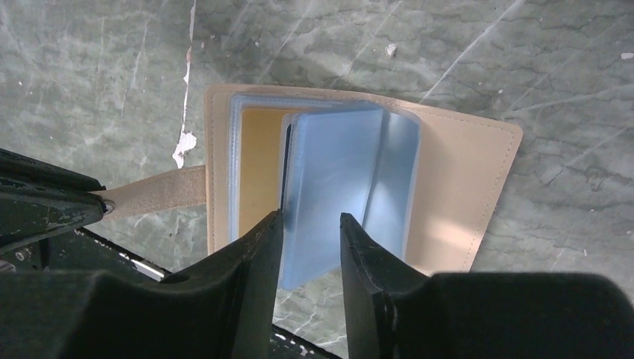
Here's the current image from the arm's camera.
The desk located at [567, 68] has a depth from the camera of 5.7 in.
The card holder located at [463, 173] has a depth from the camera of 6.8 in.
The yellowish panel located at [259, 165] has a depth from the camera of 6.3 in.
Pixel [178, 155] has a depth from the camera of 9.0 in.
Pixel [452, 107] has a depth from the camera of 6.5 in.
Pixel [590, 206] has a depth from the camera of 6.4 in.
